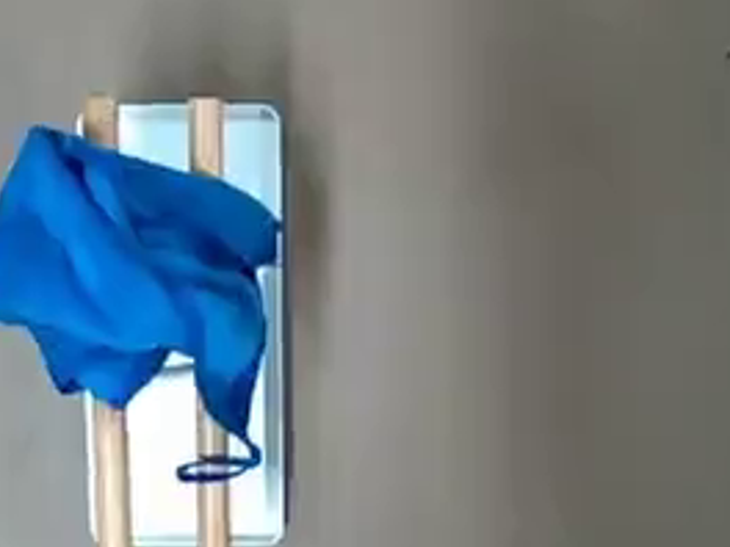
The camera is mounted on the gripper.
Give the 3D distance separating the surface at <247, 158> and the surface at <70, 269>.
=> It comes to 18 cm.
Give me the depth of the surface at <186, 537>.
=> Maybe 59 cm.
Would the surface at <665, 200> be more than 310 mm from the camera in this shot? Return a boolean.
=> True
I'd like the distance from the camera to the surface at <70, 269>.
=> Looks like 41 cm.
